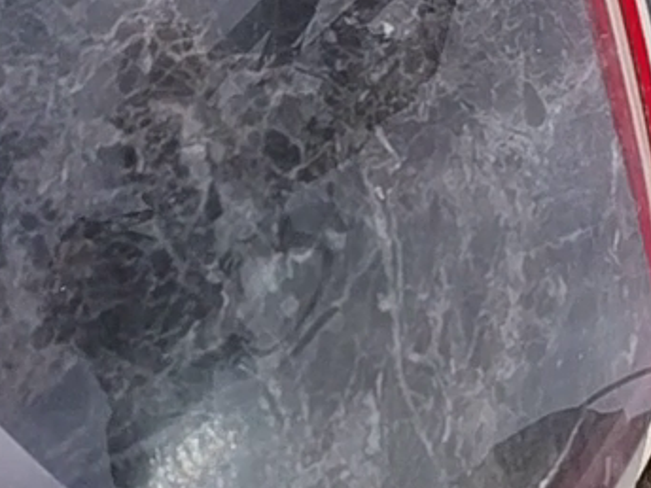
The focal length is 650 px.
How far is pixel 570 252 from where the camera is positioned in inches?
9.24

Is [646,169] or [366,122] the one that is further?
[646,169]

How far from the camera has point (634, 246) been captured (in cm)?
28.6

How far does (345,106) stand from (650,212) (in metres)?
0.216

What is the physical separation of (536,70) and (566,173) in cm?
4.1

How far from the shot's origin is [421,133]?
0.572 feet

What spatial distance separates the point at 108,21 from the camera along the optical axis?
0.112 m

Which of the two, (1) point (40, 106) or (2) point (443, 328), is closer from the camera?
(1) point (40, 106)

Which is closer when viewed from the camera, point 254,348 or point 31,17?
point 31,17

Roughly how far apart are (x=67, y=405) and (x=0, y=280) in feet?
0.079

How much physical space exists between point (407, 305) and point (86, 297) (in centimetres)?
8.7

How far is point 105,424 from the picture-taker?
109 millimetres

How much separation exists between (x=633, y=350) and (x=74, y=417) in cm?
25.7

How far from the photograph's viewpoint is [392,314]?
163 mm

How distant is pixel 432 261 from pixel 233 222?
0.216ft

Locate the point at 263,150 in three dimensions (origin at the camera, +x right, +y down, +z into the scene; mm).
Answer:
(-13, -20, 137)

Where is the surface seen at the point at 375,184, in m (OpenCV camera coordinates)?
(0.012, -0.015, 0.161)

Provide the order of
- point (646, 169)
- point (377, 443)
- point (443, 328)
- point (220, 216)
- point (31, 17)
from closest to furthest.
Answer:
point (31, 17) → point (220, 216) → point (377, 443) → point (443, 328) → point (646, 169)

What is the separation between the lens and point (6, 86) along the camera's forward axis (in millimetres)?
99

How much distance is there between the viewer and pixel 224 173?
13.0cm

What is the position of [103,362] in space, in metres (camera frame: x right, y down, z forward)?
(-0.040, 0.020, 0.110)

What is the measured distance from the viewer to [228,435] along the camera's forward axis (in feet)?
0.417

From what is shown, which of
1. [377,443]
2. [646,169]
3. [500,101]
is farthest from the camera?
[646,169]
